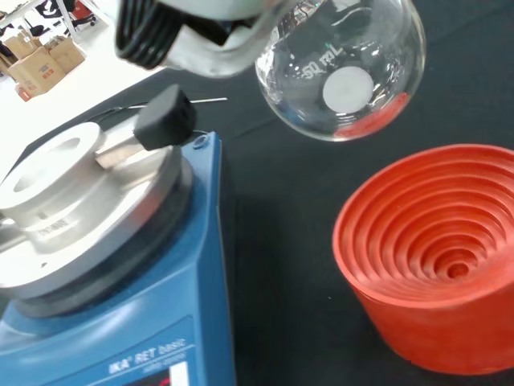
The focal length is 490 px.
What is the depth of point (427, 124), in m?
0.351
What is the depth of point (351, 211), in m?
0.252
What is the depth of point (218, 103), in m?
0.572
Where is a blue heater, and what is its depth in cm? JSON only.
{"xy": [112, 273], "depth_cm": 27.1}
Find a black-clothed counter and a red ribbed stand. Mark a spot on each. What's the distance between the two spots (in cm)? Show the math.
Black-clothed counter: at (272, 241), depth ≈ 33.8 cm
Red ribbed stand: at (438, 258), depth ≈ 24.9 cm
Offset in the image plane ≈ 8.1 cm
Depth offset = 33.8 − 24.9 = 8.9 cm
Total distance = √(offset in the image plane² + depth offset²) = √(8.1² + 8.9²) = 12.0 cm
